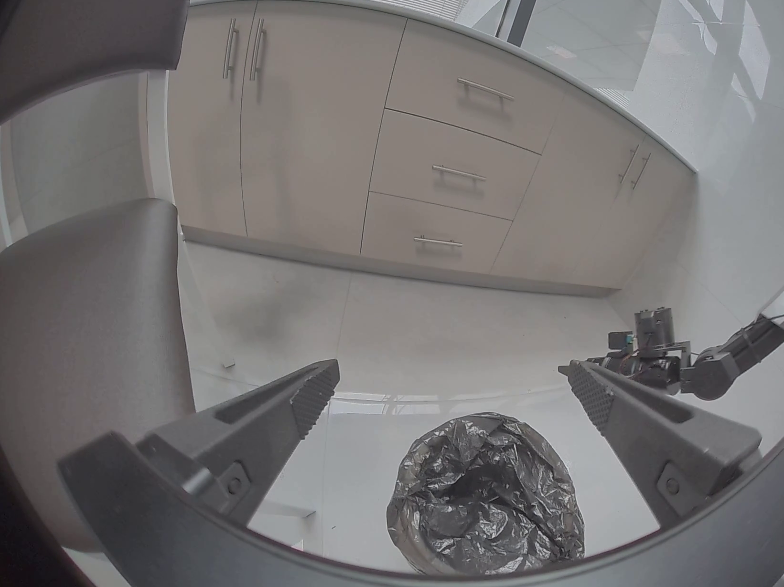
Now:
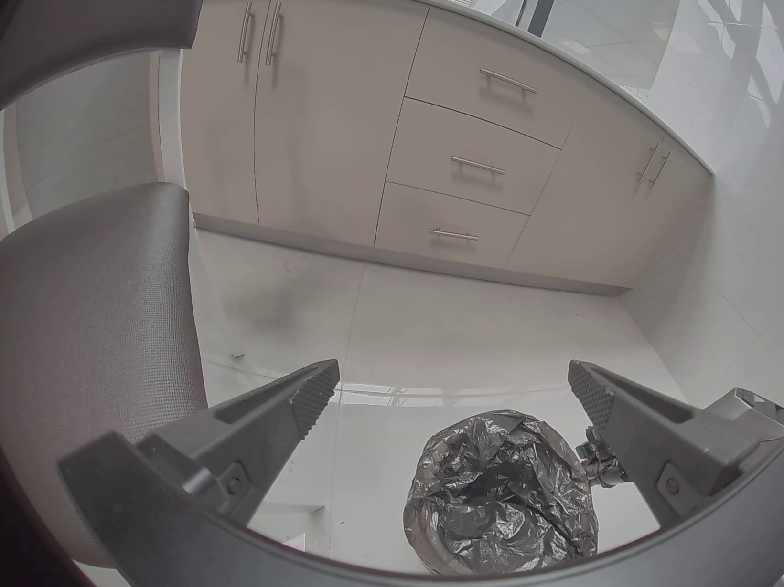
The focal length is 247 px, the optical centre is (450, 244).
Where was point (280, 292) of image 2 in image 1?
[269, 303]
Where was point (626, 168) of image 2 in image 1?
[607, 171]
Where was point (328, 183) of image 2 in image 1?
[314, 194]
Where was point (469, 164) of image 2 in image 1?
[450, 172]
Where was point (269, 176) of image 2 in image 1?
[255, 189]
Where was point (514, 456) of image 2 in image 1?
[495, 458]
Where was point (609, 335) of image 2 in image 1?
[598, 336]
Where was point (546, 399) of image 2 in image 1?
[541, 401]
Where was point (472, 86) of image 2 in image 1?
[450, 96]
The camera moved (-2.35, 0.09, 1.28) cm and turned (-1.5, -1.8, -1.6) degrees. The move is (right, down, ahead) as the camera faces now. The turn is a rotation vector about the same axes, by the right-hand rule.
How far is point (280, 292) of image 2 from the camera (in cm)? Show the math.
In image 1: (269, 303)
Lens distortion: too large to triangulate
Depth by eye ≈ 62.3 cm
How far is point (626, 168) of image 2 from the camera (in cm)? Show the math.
In image 1: (607, 171)
Lens distortion: too large to triangulate
Depth by eye ≈ 69.3 cm
